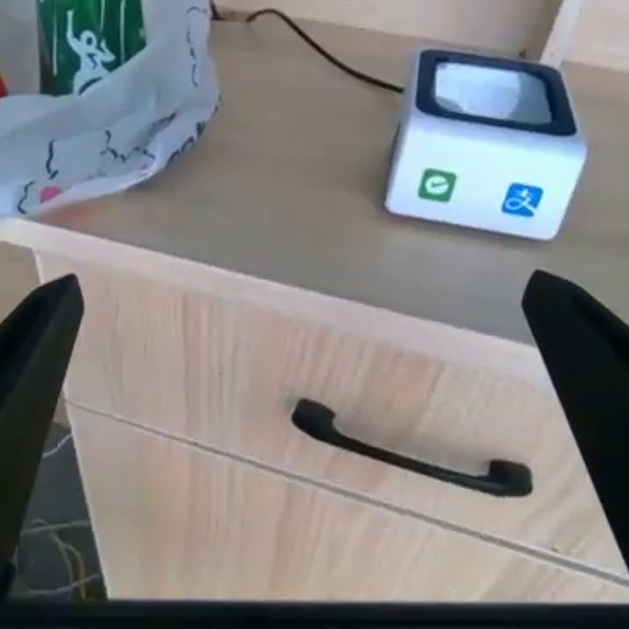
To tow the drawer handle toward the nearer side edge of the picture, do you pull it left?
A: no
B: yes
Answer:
A
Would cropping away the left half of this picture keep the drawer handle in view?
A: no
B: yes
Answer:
B
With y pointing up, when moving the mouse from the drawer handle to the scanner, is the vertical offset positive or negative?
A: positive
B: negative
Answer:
A
